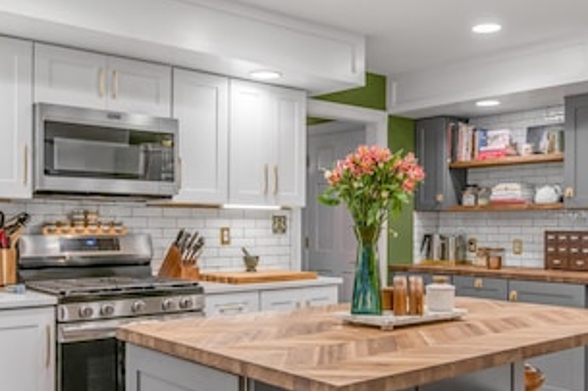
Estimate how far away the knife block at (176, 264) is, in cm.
433.8
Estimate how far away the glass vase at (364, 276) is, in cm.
233.2
